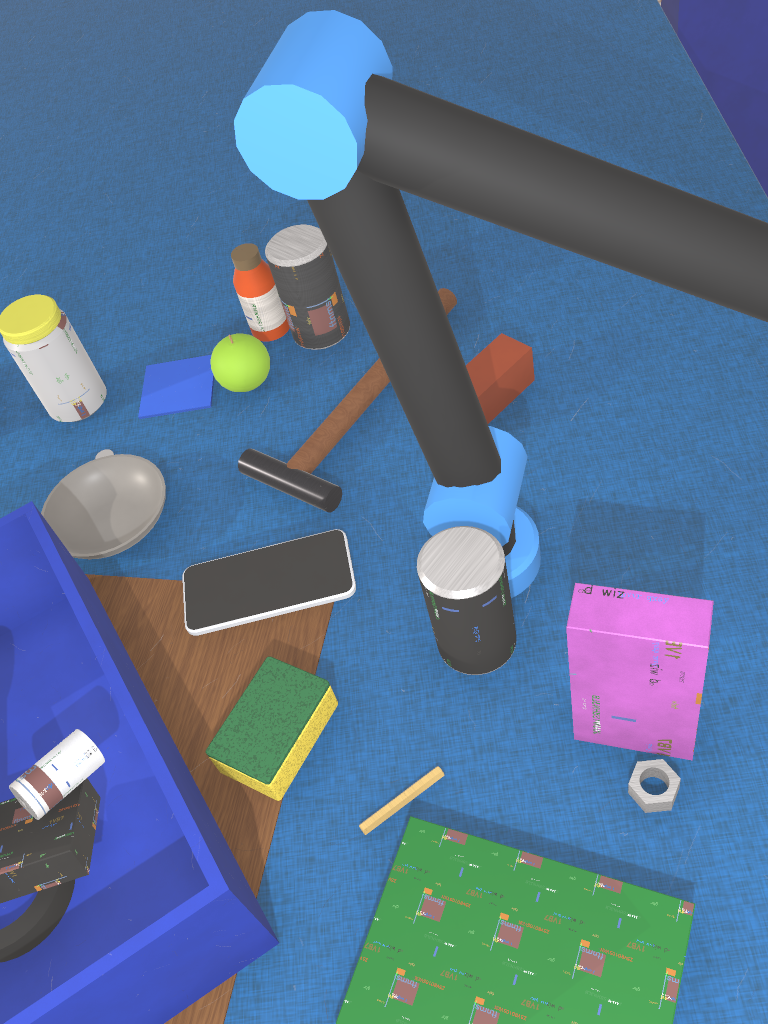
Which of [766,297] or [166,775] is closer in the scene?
[766,297]

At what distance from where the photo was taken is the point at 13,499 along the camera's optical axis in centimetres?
103.5

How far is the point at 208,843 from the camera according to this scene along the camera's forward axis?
2.126ft

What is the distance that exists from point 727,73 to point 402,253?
53.39 inches

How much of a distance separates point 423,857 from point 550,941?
102 mm

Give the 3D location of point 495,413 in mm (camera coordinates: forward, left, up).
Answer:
(981, -110, 97)

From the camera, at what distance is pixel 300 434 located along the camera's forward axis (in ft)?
3.339

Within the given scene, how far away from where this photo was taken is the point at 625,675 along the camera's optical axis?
662mm

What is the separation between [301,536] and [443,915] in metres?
0.383

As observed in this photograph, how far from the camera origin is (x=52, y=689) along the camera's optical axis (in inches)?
34.33

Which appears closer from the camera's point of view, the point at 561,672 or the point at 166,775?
the point at 166,775

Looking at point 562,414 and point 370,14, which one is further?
point 370,14

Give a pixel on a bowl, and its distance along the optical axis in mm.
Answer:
[106,505], 1000 mm

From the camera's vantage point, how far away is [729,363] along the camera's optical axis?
97.2 centimetres

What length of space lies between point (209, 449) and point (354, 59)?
1.802 feet

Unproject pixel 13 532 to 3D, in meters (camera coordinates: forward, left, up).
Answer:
(0.853, 0.318, -0.018)

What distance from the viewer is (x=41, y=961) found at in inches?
28.56

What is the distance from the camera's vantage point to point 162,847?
2.503 feet

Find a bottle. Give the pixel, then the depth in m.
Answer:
(258,294), 1.066 m
